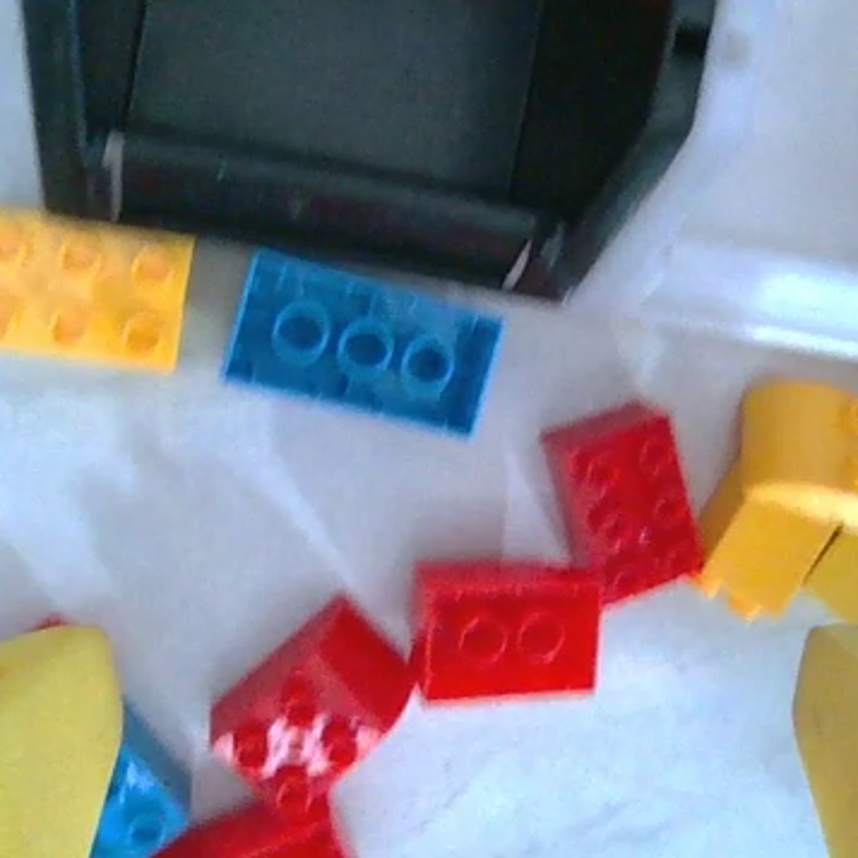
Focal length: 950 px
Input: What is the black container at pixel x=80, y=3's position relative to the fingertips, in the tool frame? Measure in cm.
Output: left: 6.3 centimeters, up: 5.1 centimeters, forward: 9.7 centimeters
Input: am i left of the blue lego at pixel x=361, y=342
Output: no
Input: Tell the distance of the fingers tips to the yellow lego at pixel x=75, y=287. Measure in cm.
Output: 15.3 centimeters
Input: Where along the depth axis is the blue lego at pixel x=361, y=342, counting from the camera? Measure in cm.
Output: 23.1 centimeters
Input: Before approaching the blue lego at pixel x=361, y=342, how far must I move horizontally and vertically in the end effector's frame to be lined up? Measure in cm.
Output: left: 2.2 centimeters, down: 3.4 centimeters
